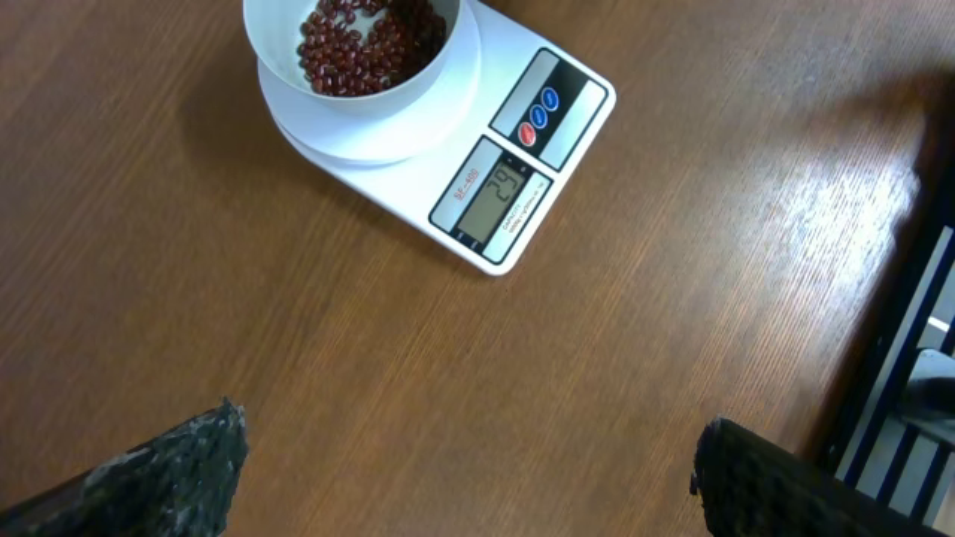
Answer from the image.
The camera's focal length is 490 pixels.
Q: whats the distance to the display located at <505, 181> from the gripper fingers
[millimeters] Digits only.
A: 238
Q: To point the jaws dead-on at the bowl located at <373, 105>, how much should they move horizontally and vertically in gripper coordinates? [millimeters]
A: 58 to the left; 35 up
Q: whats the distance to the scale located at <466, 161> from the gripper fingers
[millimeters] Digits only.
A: 241
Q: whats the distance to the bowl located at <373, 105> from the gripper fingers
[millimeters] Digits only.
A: 224
